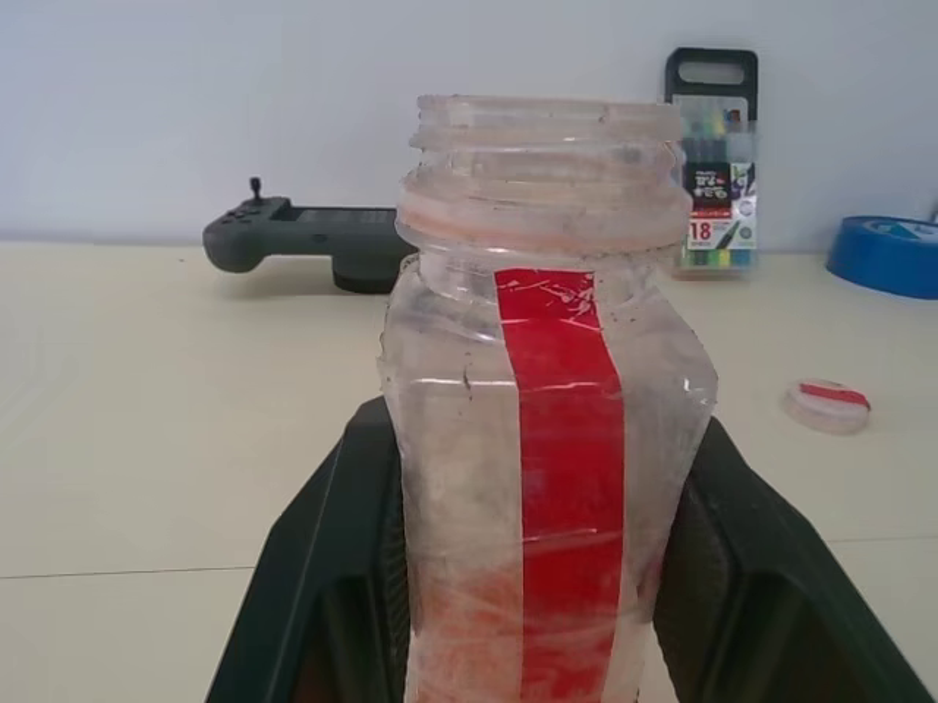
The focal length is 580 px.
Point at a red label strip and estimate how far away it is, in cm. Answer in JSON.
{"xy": [572, 410], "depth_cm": 6.1}
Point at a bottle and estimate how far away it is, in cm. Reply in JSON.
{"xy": [548, 384], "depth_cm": 6.2}
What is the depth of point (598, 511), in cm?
6.4
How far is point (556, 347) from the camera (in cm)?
6.5
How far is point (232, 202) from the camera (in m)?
0.503
